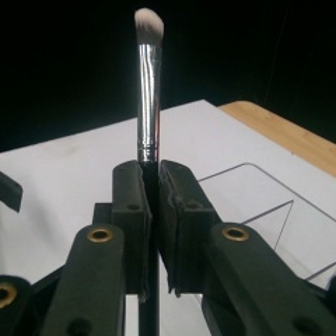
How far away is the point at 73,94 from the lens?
1.01 m

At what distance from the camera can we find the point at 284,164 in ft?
1.39

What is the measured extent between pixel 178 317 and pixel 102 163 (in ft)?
0.74

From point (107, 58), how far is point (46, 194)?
78.9cm

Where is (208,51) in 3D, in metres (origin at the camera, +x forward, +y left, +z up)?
(1.273, -0.163, 0.476)

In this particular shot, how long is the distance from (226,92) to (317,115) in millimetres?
434

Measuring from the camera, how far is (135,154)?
42.8 cm

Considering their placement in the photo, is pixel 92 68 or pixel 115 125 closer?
pixel 115 125

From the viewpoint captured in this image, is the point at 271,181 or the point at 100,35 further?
the point at 100,35

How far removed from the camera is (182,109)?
543 millimetres

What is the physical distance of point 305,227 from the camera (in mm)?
217

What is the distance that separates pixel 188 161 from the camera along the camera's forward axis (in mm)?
419

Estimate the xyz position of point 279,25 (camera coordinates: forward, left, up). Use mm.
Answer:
(1333, -453, 589)

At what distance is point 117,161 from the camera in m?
0.41

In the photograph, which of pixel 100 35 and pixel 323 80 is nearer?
pixel 100 35

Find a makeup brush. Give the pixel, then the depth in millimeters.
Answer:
(149,84), 96 millimeters

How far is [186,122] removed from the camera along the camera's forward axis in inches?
19.95

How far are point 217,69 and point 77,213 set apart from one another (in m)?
1.16
